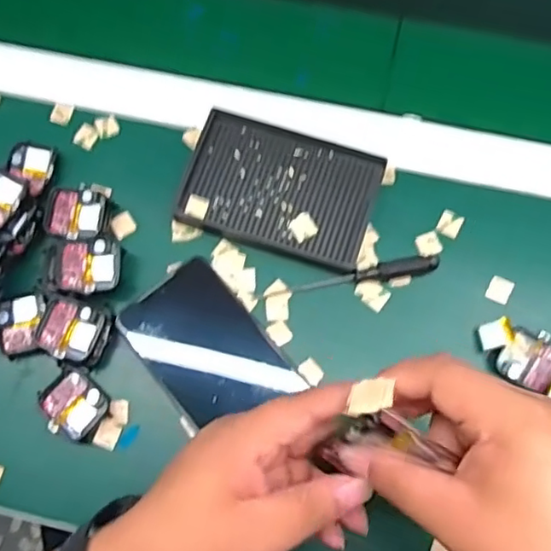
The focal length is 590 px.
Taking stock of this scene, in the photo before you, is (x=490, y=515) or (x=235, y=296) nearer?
(x=490, y=515)

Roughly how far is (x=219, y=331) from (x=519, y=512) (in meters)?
0.231

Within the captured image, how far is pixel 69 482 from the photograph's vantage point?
0.395 metres

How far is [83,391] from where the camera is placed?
1.323 feet

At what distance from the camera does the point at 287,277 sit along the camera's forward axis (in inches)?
16.87

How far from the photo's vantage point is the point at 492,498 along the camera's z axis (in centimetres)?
24.1

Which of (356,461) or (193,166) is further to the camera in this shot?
(193,166)

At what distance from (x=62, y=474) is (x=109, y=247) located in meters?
0.156

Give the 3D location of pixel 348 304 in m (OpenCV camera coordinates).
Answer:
(0.052, 0.020, 0.424)

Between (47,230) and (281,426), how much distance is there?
240 mm

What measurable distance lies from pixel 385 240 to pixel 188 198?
0.147m

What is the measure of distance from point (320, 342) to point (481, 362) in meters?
0.112

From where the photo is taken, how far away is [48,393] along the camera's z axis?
0.404 meters

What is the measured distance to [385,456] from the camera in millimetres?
280

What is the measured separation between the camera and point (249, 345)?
413 mm

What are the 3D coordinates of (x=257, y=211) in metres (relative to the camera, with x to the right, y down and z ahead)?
(-0.013, -0.047, 0.430)

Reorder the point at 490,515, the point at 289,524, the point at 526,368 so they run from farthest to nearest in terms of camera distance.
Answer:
1. the point at 526,368
2. the point at 289,524
3. the point at 490,515

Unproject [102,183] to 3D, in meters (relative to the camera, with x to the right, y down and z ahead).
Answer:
(-0.132, -0.070, 0.453)

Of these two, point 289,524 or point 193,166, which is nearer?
point 289,524

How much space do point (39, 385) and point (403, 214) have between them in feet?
0.946

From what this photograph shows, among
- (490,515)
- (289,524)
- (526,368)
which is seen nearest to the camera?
(490,515)

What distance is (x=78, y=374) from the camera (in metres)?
0.403

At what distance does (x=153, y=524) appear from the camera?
28.7 centimetres
